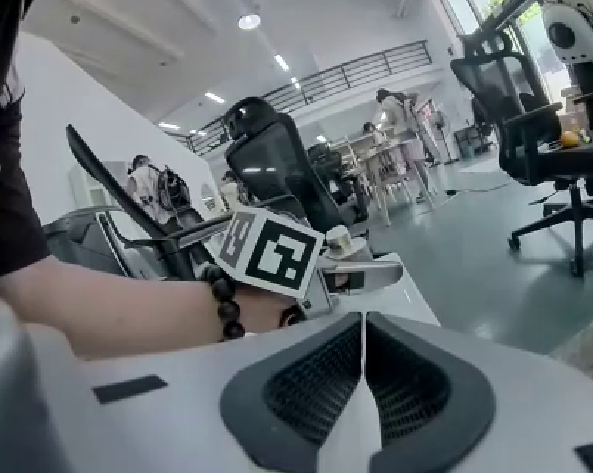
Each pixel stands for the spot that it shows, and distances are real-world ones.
<question>What's the spatial distance between pixel [319, 22] and pixel [435, 67]? Tell me briefly.</question>
<answer>Straight-line distance, pixel [319, 22] to pixel [435, 67]: 3.48 m.</answer>
<question>pixel [519, 41] further from lens than pixel [435, 67]
(yes/no)</question>
<answer>no</answer>
<question>Order pixel [319, 22] and pixel [531, 90] by distance to the camera: which is closest? Use a full sentence.</question>
<answer>Of the two, pixel [319, 22] and pixel [531, 90], the one nearest the camera is pixel [531, 90].</answer>
<question>whats closer to the camera pixel [281, 242] or pixel [499, 28]
Use a full sentence.</question>
<answer>In this photo, of pixel [281, 242] and pixel [499, 28], the one closer to the camera is pixel [281, 242].</answer>
<question>Find the distance between pixel [499, 90] and the camera. Use a full sentence.</question>
<answer>The estimated depth of pixel [499, 90] from the camera is 0.61 m.</answer>
<question>Next, the distance between pixel [531, 90] and pixel [499, 90]. Use a full sentence.</question>
<answer>The direct distance between pixel [531, 90] and pixel [499, 90] works out to 0.23 m.</answer>
<question>Distance between pixel [281, 242] and pixel [519, 41] please
Use a full sentence.</question>
<answer>A string stretched from pixel [281, 242] to pixel [519, 41] would measure 5.06 m.</answer>
